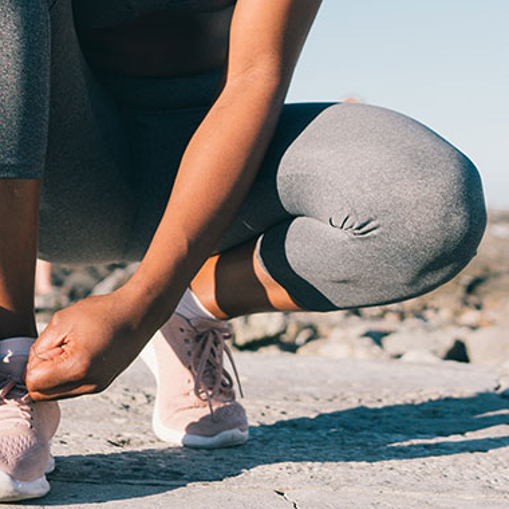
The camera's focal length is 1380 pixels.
> Which one is farther, camera-wise: the point at column 201, row 158 or the pink sneaker @ column 194, row 385?
The pink sneaker @ column 194, row 385
> From the camera, how far is the point at column 23, row 235?
Around 1.17m
> What's the camera depth reading for the point at column 194, row 430?
Around 1.37m
> If I'm looking through this camera, how far away is the point at column 74, row 208?
Around 1.37m
> Estimate the real-world distance between the pink sneaker @ column 194, row 385 and the point at column 194, row 430.
Around 0.05m
> Using depth, how far is the point at column 74, row 208 from the point at column 201, row 158?
Around 0.24m
